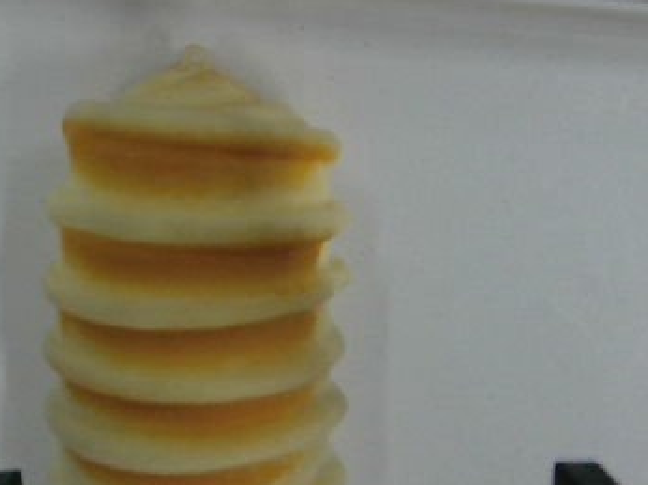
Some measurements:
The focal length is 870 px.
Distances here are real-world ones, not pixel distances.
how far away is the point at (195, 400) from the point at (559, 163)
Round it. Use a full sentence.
The straight-line distance between the point at (559, 163) and the point at (195, 400) is 11 centimeters.

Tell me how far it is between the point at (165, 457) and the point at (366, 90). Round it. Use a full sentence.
The point at (165, 457) and the point at (366, 90) are 9 centimeters apart.

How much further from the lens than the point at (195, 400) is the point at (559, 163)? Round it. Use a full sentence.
The point at (559, 163) is more remote from the camera than the point at (195, 400) by 4 centimeters.

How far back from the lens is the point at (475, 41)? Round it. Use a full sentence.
The point at (475, 41) appears at a camera distance of 20 centimeters.

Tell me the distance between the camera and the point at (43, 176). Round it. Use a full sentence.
The distance from the camera to the point at (43, 176) is 20 centimeters.

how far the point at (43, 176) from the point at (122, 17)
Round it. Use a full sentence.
The distance separating the point at (43, 176) and the point at (122, 17) is roughly 4 centimeters.

